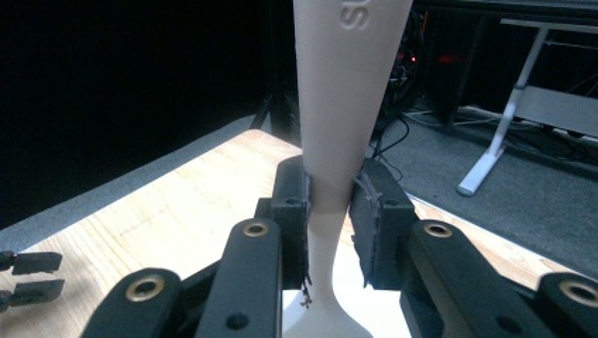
Camera-to-point at column 571, row 265 range in cm? Round it.

105 centimeters

Camera-to-point at column 246, row 37 range in cm? Round it.

152 centimeters

Camera-to-point at column 563, row 299 range in cm? Round it.

5 centimeters

Camera-to-point at column 215, row 159 range in cm? Round it.

60 centimeters

